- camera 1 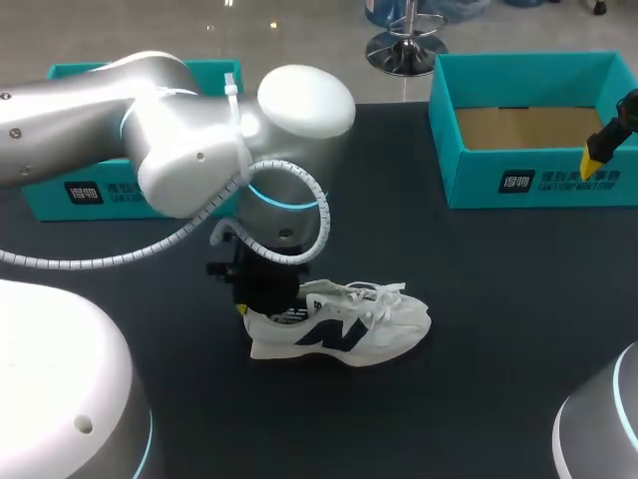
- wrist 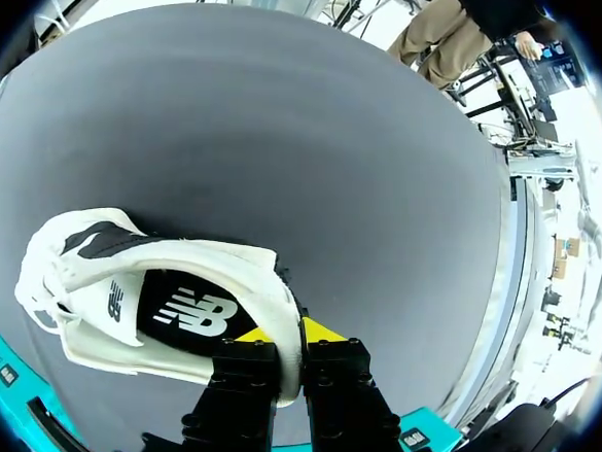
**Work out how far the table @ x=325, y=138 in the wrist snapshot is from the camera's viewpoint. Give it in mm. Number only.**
221

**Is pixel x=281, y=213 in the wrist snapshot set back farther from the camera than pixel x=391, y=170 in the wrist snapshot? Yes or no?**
No.

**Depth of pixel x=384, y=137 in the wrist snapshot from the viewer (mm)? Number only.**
247

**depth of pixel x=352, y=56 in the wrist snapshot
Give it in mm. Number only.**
238

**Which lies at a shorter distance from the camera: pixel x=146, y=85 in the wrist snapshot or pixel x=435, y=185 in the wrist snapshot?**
pixel x=146, y=85 in the wrist snapshot

